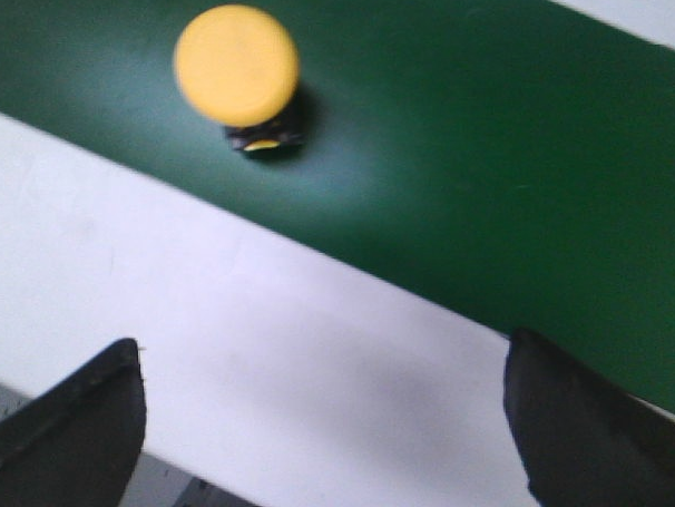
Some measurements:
Question: How much approach distance remains between the fingertips and the yellow-capped button? Answer in cm.
Answer: Close to 8.3 centimeters.

Question: To aim at the yellow-capped button, where should the TCP go, across and up or down? Answer in cm.
Answer: The move is 3.1 centimeters left and 6.1 centimeters up.

